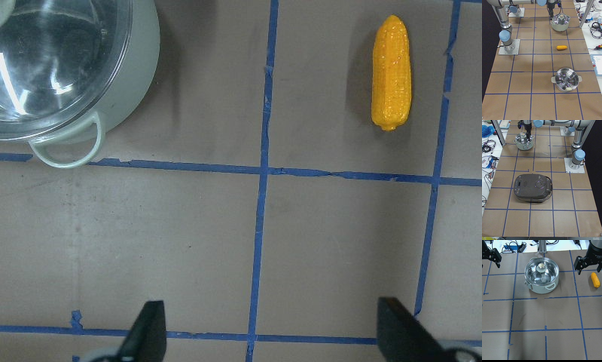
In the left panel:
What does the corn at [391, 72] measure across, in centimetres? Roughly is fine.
I'd put it at 4 cm.
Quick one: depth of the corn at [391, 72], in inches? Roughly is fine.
About 16 in from the camera.
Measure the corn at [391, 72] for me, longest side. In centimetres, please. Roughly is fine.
Estimated 14 cm.
